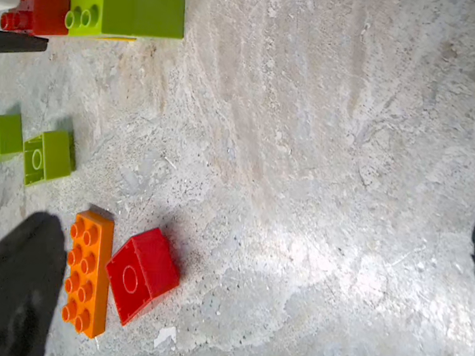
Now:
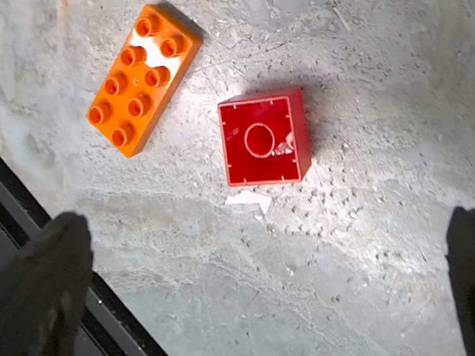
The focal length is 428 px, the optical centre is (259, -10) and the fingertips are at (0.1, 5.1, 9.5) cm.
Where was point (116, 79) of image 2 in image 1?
[71, 278]
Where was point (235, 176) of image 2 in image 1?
[124, 316]
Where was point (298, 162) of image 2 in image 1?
[150, 284]
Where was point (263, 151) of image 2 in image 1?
[133, 286]
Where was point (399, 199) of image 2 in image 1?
[236, 283]
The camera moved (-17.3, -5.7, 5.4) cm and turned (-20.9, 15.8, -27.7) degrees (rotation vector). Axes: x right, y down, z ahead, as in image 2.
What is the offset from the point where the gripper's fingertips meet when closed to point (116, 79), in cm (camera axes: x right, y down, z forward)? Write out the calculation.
Same point in image 1: (71, 278)
Lens distortion: small
Corrected for the turn = (71, 278) rotated by (20.9, -15.8, 27.7) degrees = (-144, -21)
Shift in x = -144 - 116 = -260 px
Pixels from centre = -144 - 259 = -403 px
Depth = (focal length · move right - pixels from centre · move ahead) / shift = (428 · (-17.3) - (-403) · 5.4) / (-260) = (-7404.4 - (-2176.2)) / (-260) = -5228.2 / (-260) = 20.1 cm
Right of the camera ≈ -6.7 cm
Down from the camera ≈ 3.9 cm
Offset = (right, down, depth) - fingertips = (-6.7, 3.9, 20.1) - (0.1, 5.1, 9.5) = (-6.8, -1.2, 10.6) cm
If I closed now, would that point be between the fingertips? no
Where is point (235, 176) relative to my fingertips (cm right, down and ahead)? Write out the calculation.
Same point in image 1: (124, 316)
Lens distortion: small
Corrected for the turn = (124, 316) rotated by (20.9, -15.8, 27.7) degrees = (-91, 32)
Shift in x = -91 - 235 = -326 px
Pixels from centre = -91 - 259 = -350 px
Depth = (focal length · move right - pixels from centre · move ahead) / shift = (428 · (-17.3) - (-350) · 5.4) / (-326) = (-7404.4 - (-1890)) / (-326) = -5514.4 / (-326) = 16.9 cm
Right of the camera ≈ -0.9 cm
Down from the camera ≈ 6.8 cm
Offset = (right, down, depth) - fingertips = (-0.9, 6.8, 16.9) - (0.1, 5.1, 9.5) = (-1.0, 1.7, 7.4) cm
If I closed now, would that point be between the fingertips? no
